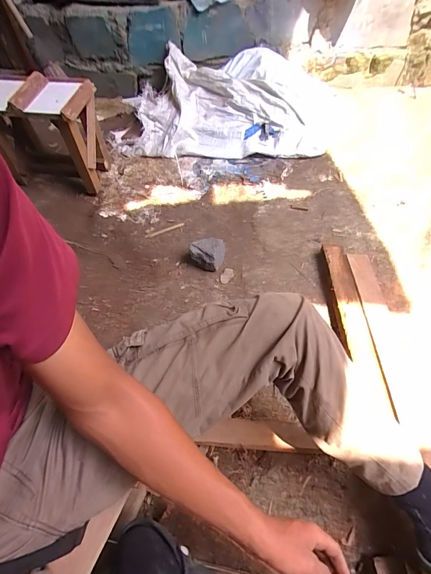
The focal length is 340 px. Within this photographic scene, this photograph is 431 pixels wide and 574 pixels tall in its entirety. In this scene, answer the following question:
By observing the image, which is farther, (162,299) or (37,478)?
(162,299)

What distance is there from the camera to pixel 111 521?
0.48m

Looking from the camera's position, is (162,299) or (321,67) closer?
(162,299)

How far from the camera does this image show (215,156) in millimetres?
1341

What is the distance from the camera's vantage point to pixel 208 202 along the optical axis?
3.859 ft

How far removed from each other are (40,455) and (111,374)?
0.494 ft

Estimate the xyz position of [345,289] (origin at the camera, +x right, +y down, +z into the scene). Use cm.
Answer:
(34.9, 0.8, 90.2)

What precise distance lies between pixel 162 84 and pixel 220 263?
3.045 feet

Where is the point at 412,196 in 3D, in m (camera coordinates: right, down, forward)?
(0.655, -0.302, 1.121)

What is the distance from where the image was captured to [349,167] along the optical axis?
121.4 centimetres

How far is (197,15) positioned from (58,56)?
669mm

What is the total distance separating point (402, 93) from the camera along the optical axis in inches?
59.82

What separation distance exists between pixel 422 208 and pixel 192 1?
1.19 meters

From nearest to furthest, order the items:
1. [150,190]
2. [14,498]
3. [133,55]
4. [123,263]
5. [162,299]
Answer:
[14,498] → [162,299] → [123,263] → [150,190] → [133,55]

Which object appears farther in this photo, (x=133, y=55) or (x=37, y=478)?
(x=133, y=55)

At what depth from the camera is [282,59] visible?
142.0 centimetres

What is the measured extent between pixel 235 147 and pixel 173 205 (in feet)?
1.21

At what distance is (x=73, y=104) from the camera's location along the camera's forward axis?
1039mm

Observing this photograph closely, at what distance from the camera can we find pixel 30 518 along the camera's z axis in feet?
1.19

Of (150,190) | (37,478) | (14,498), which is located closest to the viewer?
(14,498)

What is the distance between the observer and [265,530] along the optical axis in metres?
0.40

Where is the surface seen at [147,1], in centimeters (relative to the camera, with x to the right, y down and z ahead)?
(-27.8, -116.9, 137.6)

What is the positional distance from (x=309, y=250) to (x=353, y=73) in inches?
39.64
